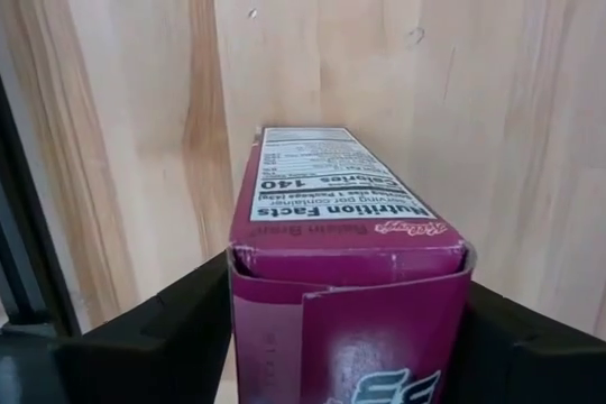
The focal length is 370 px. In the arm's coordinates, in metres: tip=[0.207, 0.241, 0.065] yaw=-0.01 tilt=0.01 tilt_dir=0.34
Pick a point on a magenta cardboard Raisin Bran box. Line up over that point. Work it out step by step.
Magenta cardboard Raisin Bran box: at (350, 262)
Going straight down, the gripper lands at: (323, 268)
Error right in the picture: about 0.000 m
Error up in the picture: about 0.027 m
Picture right, in the arm's axes = (cos(yaw), sin(yaw)) = (cos(-0.01), sin(-0.01)) = (1.000, -0.010)
Picture up, in the arm's axes = (-sin(yaw), cos(yaw)) = (0.010, 1.000)
Move = error right * picture right + error up * picture up = 0.000 * (1.000, -0.010) + 0.027 * (0.010, 1.000) = (0.000, 0.027) m
Target = tip + move = (0.207, 0.241) + (0.000, 0.027) = (0.207, 0.268) m
Length of the move = sqrt(0.000^2 + 0.027^2) = 0.027 m
Lined up before moving (within 0.02 m)? 0.027 >= 0.02, so no
